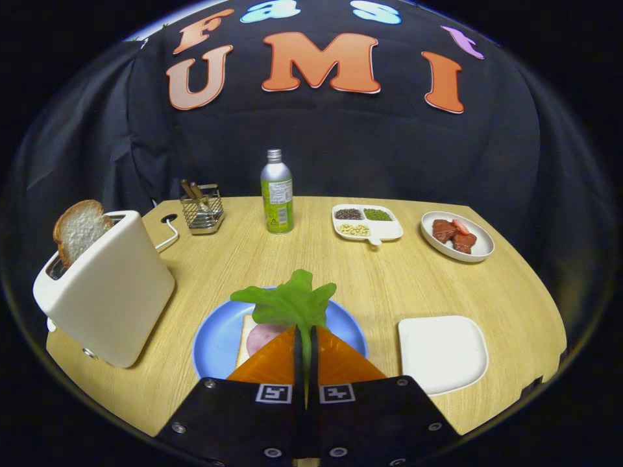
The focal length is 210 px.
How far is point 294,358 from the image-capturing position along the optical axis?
94 mm

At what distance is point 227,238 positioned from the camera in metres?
0.449

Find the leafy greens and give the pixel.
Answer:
[289, 303]

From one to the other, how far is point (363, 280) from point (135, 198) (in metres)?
0.995

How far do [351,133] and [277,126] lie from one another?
9.29 inches

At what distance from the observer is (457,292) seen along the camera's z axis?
297mm

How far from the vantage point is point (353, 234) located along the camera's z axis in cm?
44.3

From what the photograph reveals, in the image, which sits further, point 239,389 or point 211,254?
point 211,254

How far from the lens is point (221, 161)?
2.288 ft

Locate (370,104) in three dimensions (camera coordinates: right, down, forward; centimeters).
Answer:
(18.1, -45.6, 51.7)

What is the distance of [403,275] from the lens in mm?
347

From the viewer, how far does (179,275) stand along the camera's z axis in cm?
33.4

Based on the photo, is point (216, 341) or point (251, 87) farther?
point (251, 87)

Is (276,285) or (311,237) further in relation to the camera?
(311,237)

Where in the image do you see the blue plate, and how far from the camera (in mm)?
(214,340), 207 mm

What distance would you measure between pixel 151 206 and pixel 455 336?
1.185 metres

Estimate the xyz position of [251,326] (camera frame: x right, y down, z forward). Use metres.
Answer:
(-0.071, 0.126, 0.222)

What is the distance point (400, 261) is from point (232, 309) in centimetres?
31.0

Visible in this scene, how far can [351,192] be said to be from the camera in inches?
28.01

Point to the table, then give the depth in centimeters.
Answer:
(379, 285), 32.7 centimeters
